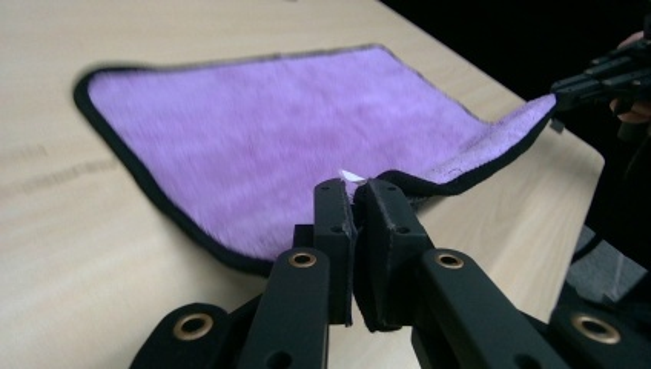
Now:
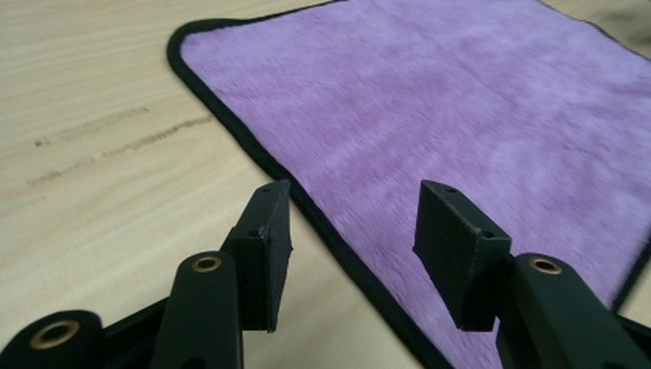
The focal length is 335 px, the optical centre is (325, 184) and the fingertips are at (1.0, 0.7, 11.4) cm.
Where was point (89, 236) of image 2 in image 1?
out of view
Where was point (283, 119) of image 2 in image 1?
[184, 162]
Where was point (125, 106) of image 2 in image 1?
[18, 143]
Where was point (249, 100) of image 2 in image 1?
[153, 144]
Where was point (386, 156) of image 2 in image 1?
[275, 198]
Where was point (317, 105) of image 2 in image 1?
[218, 152]
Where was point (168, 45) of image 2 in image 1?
[75, 86]
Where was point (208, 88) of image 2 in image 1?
[113, 130]
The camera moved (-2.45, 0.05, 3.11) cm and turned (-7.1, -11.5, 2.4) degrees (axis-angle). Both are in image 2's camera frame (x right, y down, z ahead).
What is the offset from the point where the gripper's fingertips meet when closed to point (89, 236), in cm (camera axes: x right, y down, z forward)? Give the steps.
Same point in image 1: out of view, so can't triangulate
Depth by eye ~ 14.9 cm
Right of the camera = (x - centre x) * depth / focal length = (89 - 325) * 14.9 / 335 = -10.5 cm
Down from the camera = (y - centre y) * depth / focal length = (236 - 184) * 14.9 / 335 = 2.3 cm
Offset = (right, down, depth) - fingertips = (-10.5, 2.3, 14.9) - (1.0, 0.7, 11.4) = (-11.5, 1.6, 3.5) cm
Between the fingers? no
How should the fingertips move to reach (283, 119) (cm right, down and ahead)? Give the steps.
Same point in image 1: (184, 162)
Lens distortion: small
Corrected for the turn = (184, 162) rotated by (7.1, 11.5, -2.4) degrees = (255, 127)
Shift in x = 255 - 283 = -28 px
Pixels from centre = 255 - 325 = -70 px
Depth = (focal length * move right - pixels from centre * move ahead) / shift = (335 * (-2.45) - (-70) * 3.11) / (-28) = (-820.75 - (-217.7)) / (-28) = -603.05 / (-28) = 21.5 cm
Right of the camera = (x - centre x) * depth / focal length = (283 - 325) * 21.5 / 335 = -2.7 cm
Down from the camera = (y - centre y) * depth / focal length = (119 - 184) * 21.5 / 335 = -4.2 cm
Offset = (right, down, depth) - fingertips = (-2.7, -4.2, 21.5) - (1.0, 0.7, 11.4) = (-3.7, -4.9, 10.1) cm
Between the fingers? no
